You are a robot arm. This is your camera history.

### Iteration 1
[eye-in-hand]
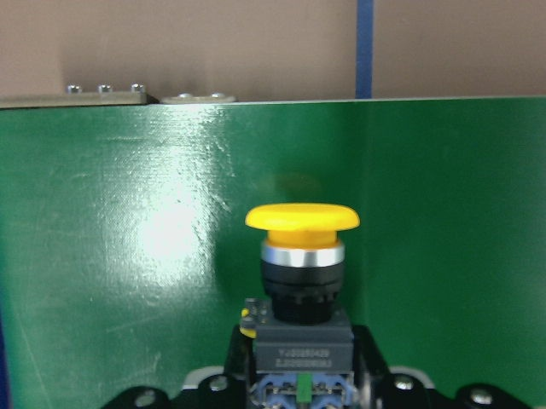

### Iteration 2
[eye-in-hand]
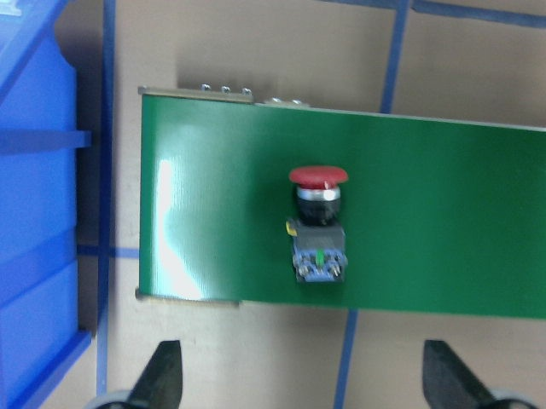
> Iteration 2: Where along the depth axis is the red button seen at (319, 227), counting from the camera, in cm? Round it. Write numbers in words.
twenty-eight centimetres
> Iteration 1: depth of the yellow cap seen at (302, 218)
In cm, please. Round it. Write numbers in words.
fourteen centimetres
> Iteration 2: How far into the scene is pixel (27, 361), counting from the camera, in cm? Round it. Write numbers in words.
twenty-nine centimetres
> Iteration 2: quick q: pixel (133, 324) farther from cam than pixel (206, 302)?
yes
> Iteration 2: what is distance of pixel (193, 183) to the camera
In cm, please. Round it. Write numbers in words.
twenty-nine centimetres
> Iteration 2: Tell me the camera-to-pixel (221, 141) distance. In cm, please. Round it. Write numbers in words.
twenty-eight centimetres
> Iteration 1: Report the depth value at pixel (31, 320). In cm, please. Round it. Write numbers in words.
nineteen centimetres
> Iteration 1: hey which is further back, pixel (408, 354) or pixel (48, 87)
pixel (48, 87)
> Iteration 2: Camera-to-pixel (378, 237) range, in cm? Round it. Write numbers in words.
thirty centimetres
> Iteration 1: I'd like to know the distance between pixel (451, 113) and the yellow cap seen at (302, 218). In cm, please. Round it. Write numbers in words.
nine centimetres
